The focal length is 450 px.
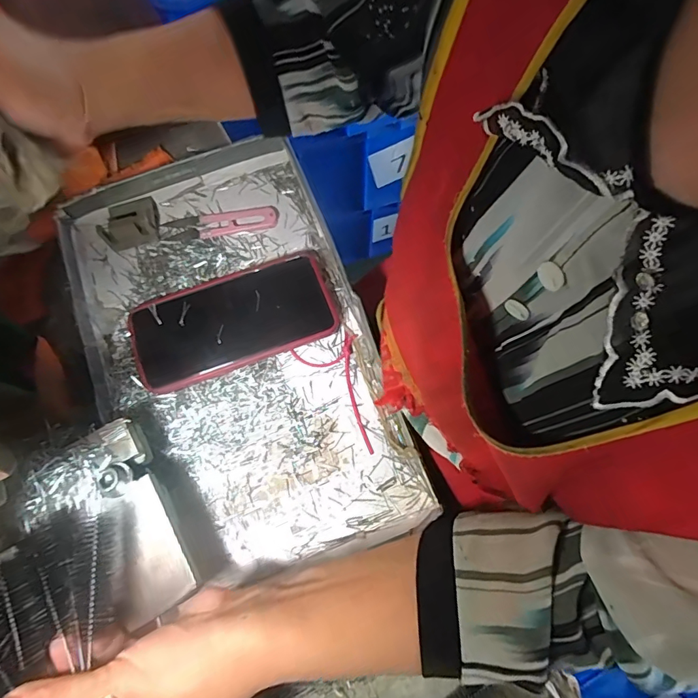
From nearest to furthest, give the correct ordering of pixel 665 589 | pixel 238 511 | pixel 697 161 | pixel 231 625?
pixel 697 161, pixel 665 589, pixel 231 625, pixel 238 511

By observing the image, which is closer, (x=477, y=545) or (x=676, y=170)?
(x=676, y=170)

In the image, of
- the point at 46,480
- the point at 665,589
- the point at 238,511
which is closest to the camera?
the point at 665,589

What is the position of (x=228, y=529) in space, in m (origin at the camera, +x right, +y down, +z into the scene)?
(-0.090, 0.134, 0.337)

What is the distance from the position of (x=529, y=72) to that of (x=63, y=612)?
32.9cm

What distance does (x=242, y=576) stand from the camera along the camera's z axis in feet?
1.079

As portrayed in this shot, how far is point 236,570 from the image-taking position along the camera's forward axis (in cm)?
33.0

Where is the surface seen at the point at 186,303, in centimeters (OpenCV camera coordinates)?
(-13.2, -3.7, 37.0)

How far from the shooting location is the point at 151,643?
8.51 inches

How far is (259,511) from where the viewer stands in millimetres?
341

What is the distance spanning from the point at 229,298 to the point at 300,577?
8.56 inches

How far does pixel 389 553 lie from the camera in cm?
26.3

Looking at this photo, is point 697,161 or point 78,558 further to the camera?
point 78,558

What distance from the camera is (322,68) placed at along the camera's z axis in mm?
313

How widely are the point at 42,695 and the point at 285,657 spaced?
4.32 inches

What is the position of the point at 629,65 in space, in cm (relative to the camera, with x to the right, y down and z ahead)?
(8.4, -8.5, 13.5)

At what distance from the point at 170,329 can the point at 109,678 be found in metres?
0.232

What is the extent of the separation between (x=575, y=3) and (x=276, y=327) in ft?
0.907

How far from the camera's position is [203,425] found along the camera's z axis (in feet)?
1.163

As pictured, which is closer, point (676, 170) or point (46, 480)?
point (676, 170)

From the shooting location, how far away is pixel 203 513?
340 mm

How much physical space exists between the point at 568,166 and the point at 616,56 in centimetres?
3.3

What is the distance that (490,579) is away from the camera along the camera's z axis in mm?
234
